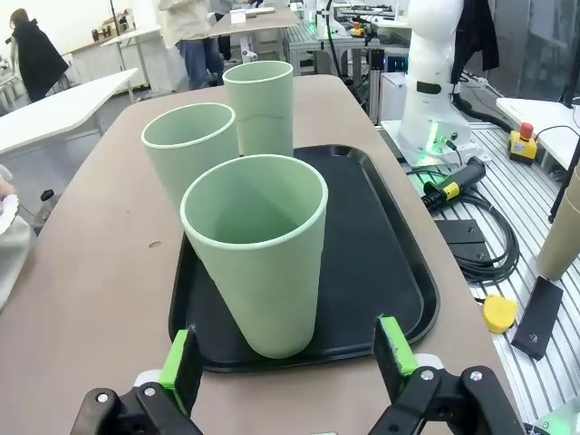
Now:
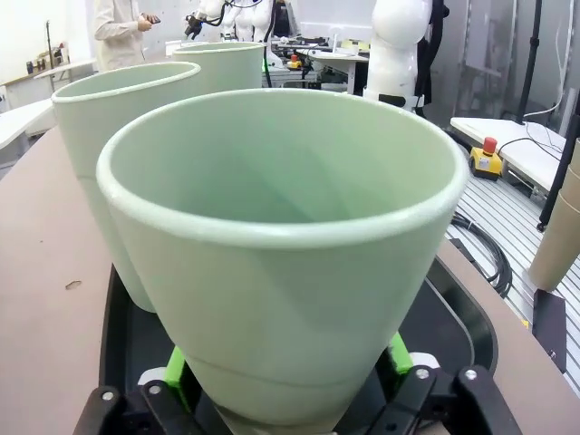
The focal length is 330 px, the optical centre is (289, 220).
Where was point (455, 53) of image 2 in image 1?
[520, 22]
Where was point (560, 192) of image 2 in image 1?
[566, 191]
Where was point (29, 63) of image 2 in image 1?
[94, 31]
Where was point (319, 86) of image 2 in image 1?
[383, 52]
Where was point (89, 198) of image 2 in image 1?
[169, 198]
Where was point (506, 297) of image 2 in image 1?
[507, 279]
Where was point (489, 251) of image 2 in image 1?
[503, 233]
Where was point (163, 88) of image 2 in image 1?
[208, 144]
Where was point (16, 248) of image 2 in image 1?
[108, 218]
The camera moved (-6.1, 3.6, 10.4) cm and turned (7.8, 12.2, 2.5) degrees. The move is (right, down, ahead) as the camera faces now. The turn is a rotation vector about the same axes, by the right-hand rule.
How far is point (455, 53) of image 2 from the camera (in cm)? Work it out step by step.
Match in image 1: (520, 22)
Lens distortion: too large to triangulate
Depth ≈ 292.0 cm
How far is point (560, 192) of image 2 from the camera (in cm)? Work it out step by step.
Match in image 1: (566, 191)
Lens distortion: too large to triangulate
Depth ≈ 37.9 cm
